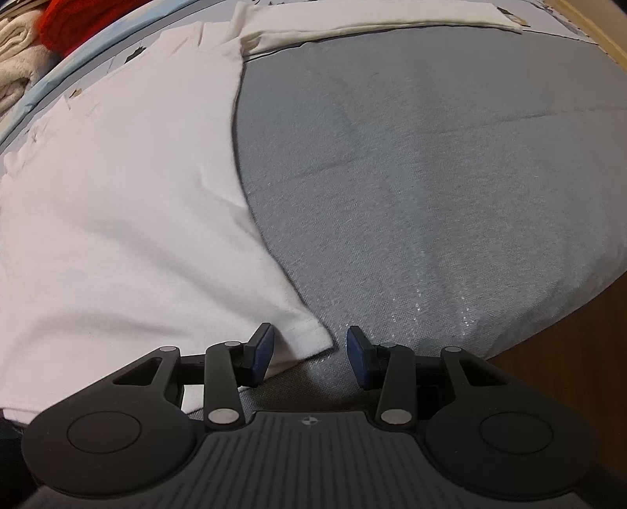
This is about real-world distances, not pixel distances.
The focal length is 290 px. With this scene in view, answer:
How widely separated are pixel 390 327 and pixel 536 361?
0.108 metres

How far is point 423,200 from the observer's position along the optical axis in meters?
0.190

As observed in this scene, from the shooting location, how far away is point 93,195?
235 millimetres

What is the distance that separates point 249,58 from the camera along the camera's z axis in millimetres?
284

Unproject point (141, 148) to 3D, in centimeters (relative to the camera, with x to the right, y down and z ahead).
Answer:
(-17.3, -11.6, 24.5)

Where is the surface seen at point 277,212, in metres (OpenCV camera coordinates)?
(-0.023, -0.035, 0.199)

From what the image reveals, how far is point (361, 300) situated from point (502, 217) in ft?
0.404

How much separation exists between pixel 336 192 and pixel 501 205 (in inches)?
4.93

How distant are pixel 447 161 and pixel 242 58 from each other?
0.267 meters

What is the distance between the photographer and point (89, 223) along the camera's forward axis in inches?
8.77

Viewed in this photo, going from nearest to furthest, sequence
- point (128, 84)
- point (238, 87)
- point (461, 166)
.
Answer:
point (461, 166)
point (238, 87)
point (128, 84)

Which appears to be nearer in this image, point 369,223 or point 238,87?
point 369,223

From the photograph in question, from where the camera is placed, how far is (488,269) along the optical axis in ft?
0.550

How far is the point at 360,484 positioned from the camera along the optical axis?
3.9cm

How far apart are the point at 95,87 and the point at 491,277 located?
0.635 metres

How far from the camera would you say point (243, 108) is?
0.248m

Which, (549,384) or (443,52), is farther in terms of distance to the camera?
(443,52)

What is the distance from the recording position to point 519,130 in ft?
0.672

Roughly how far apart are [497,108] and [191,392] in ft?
1.132

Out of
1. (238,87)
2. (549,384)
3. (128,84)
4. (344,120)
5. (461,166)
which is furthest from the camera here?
(128,84)

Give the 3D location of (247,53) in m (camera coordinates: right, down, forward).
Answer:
(-0.077, -0.255, 0.283)

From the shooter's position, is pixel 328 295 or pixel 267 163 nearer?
pixel 328 295

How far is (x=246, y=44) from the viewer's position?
27.9cm
